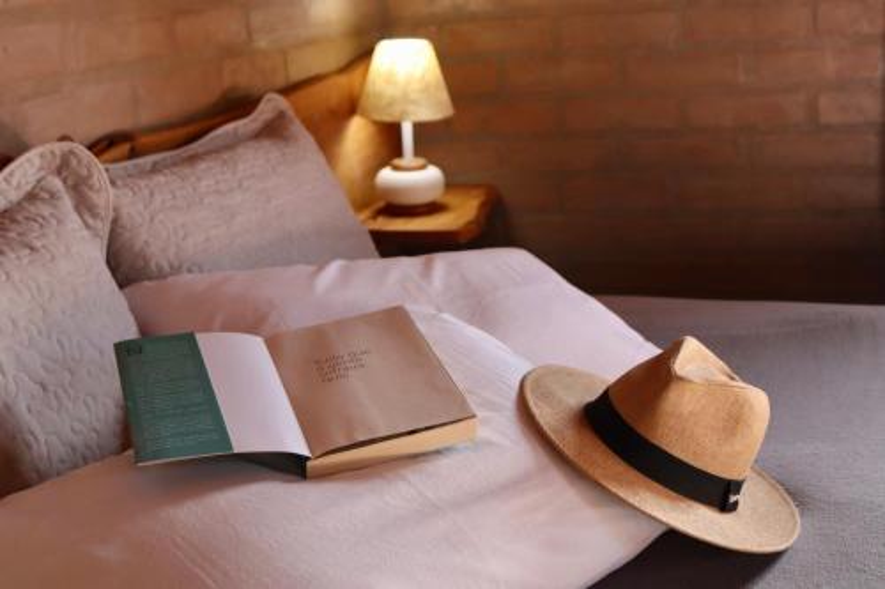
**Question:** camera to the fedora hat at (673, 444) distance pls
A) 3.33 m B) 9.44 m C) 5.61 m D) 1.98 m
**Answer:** D

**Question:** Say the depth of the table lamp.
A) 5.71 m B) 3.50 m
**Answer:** B

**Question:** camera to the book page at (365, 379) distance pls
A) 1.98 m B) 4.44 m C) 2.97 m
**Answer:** A

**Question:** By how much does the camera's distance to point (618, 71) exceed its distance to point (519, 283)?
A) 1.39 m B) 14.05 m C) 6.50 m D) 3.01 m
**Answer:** A

